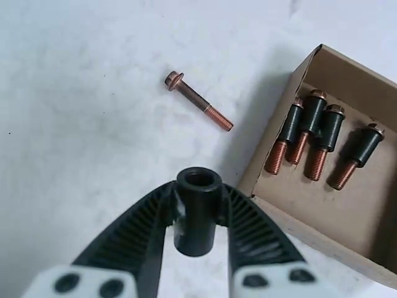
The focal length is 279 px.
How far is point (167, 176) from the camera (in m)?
0.244
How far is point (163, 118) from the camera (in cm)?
25.5
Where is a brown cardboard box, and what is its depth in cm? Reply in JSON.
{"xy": [310, 231], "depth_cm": 20.4}
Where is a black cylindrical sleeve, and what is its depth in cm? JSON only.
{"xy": [197, 214], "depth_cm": 11.8}
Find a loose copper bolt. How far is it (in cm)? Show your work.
Location: (202, 102)
Endpoints: (168, 74), (222, 129)
Size in the image = sqrt((222 - 168)**2 + (129 - 74)**2) = 77 px
Physical size ~ 6.9 cm
Depth = focal length * physical size / size in the image = 279 * 6.9 / 77 = 25.0 cm
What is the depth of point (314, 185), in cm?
26.3
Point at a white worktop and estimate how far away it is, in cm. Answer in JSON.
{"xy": [93, 124], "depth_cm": 24.4}
